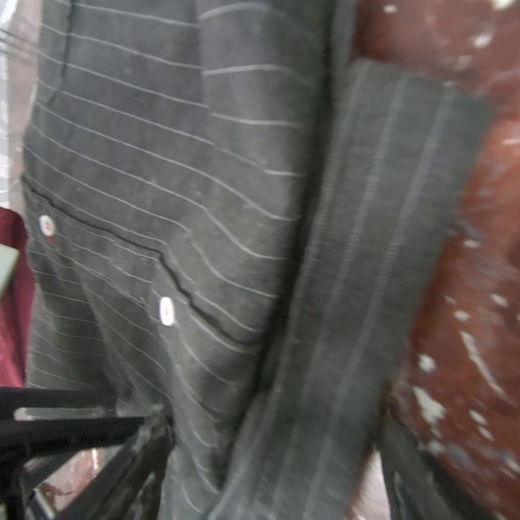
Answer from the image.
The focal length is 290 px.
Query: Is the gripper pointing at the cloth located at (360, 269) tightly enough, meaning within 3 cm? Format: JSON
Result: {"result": false}
